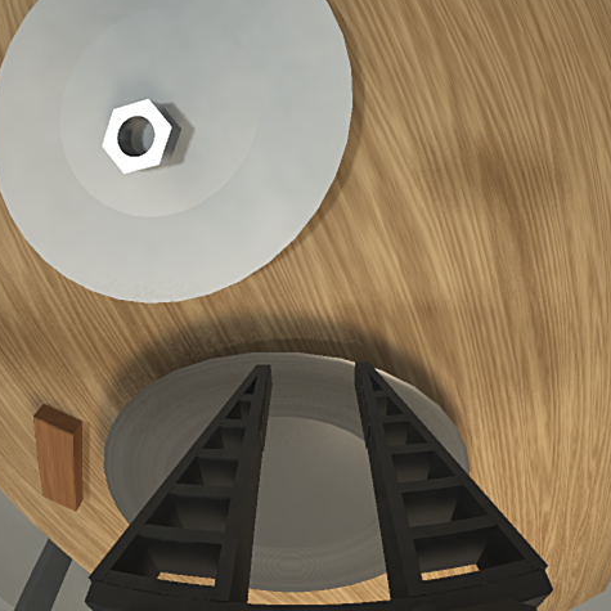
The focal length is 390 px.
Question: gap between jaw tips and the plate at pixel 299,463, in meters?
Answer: 0.144 metres, roughly.

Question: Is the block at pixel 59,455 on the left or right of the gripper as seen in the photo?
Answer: Easy: left.

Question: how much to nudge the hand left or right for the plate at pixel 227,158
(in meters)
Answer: For the plate at pixel 227,158: 0.042 metres left.

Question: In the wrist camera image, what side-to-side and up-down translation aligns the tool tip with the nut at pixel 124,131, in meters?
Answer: The offset is 0.093 metres left and 0.092 metres up.

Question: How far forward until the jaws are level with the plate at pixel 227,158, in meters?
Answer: Looks like 0.077 metres.

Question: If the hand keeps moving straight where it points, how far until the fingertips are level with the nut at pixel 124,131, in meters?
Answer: 0.067 metres in the pointing direction.

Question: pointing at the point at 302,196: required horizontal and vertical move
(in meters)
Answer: You'd go 0.004 metres left and 0.055 metres up.

